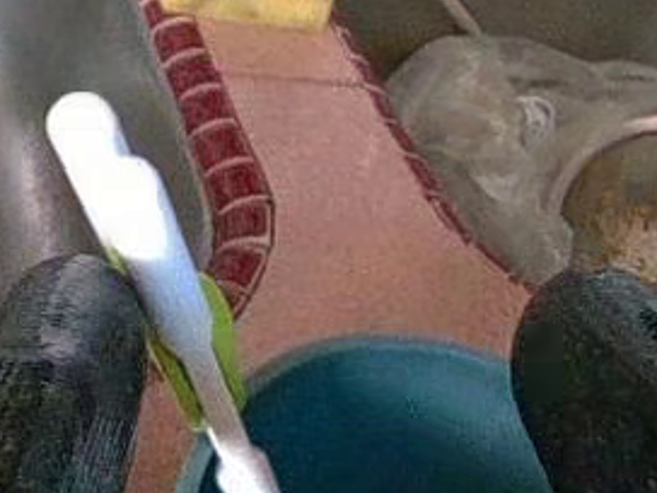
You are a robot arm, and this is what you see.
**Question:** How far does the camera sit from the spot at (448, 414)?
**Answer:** ~161 millimetres

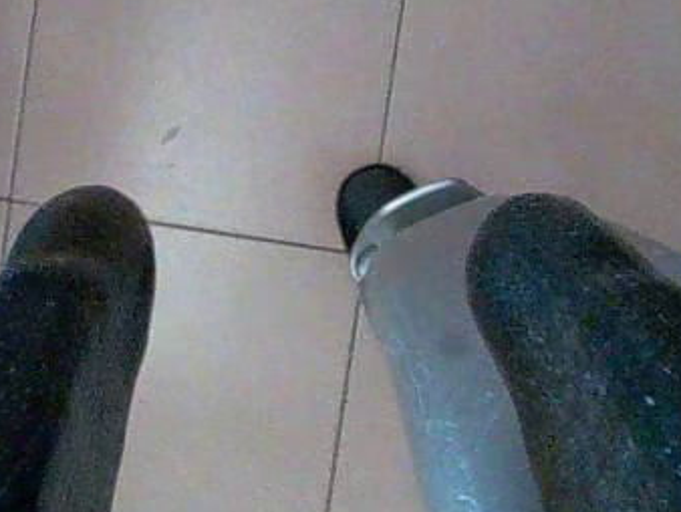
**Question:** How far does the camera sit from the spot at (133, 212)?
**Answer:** ~97 millimetres

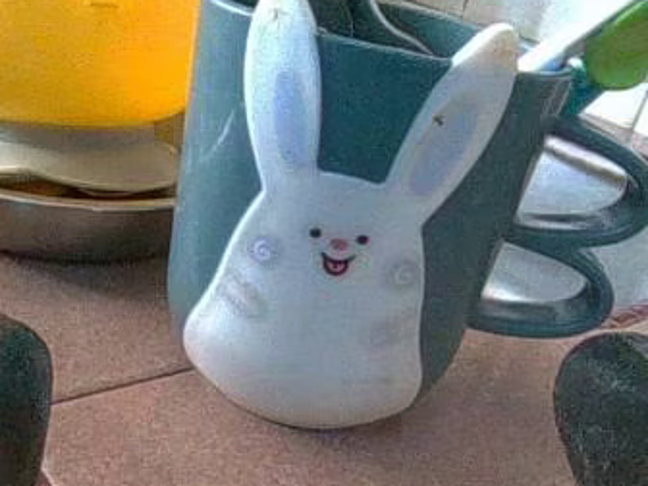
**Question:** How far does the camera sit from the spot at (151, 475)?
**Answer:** ~165 millimetres

